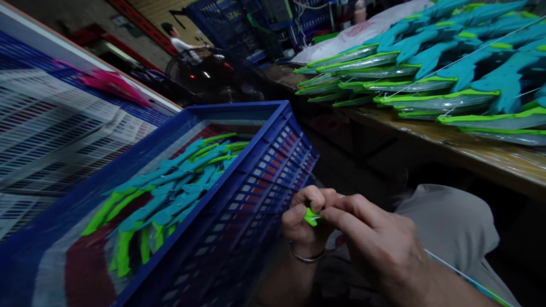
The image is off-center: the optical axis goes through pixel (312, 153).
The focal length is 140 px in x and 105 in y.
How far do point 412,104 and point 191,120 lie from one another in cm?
92.6

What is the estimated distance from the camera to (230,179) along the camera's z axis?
0.32 metres

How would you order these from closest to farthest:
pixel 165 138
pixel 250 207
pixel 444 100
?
pixel 444 100 < pixel 250 207 < pixel 165 138

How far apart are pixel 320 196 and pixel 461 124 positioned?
32.3cm

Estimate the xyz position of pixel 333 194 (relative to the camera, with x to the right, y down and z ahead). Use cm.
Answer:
(2.7, 7.1, 17.8)

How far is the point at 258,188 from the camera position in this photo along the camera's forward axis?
1.306 ft

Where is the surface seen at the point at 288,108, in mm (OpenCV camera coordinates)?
(-73, -185, 416)

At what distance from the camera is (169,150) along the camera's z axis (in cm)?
65.8

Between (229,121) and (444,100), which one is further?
(229,121)

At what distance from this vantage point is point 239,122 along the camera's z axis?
2.085 feet

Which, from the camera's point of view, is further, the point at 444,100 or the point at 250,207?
the point at 250,207

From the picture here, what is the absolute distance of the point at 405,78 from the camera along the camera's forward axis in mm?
350

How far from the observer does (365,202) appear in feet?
0.45

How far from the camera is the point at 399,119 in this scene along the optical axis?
395 millimetres

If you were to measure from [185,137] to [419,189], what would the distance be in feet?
3.31

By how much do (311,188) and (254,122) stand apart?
1.736ft

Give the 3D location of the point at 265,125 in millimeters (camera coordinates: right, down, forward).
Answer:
(-125, -100, 361)

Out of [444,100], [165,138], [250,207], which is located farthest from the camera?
[165,138]

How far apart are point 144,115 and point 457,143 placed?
8.982 ft

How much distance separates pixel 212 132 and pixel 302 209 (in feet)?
2.86

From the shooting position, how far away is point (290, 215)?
0.526 feet

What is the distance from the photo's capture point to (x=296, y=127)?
19.44 inches
